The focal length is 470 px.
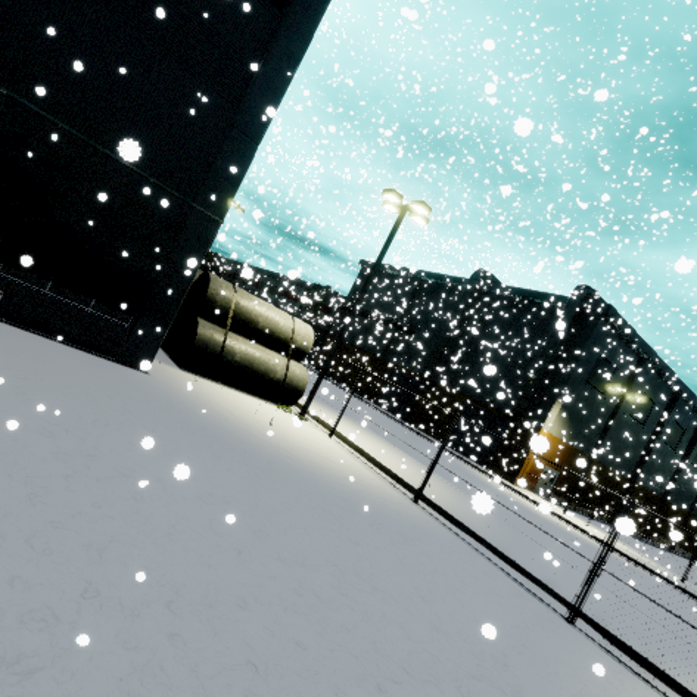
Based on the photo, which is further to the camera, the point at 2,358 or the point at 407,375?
the point at 407,375

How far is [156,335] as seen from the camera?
13.4 m

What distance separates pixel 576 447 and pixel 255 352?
35045mm

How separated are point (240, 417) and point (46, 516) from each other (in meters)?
9.37

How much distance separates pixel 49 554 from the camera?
171 inches

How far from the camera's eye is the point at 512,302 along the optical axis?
4521cm

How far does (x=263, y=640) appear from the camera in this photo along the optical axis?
487cm

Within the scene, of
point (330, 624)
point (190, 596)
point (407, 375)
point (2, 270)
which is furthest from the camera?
point (407, 375)

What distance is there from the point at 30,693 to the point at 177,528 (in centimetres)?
309

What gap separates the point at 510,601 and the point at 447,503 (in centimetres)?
642

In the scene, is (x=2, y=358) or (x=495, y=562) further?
(x=495, y=562)

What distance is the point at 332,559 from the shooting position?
773 centimetres

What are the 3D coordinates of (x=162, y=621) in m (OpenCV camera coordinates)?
(-1.78, 2.60, 4.34)

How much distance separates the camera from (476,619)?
8.48 m

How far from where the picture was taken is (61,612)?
12.4 ft

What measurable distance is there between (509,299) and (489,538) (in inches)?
1342

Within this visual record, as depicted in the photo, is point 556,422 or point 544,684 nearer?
point 544,684

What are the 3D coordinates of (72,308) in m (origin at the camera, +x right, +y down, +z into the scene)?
(-7.53, -1.07, 12.14)

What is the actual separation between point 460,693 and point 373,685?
146 centimetres

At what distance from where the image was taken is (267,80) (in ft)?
44.0

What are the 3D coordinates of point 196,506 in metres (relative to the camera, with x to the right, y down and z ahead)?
(-2.34, 2.42, 7.01)

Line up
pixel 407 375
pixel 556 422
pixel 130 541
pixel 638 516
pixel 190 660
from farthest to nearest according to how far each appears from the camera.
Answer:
1. pixel 638 516
2. pixel 407 375
3. pixel 556 422
4. pixel 130 541
5. pixel 190 660

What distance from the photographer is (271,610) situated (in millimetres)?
5451
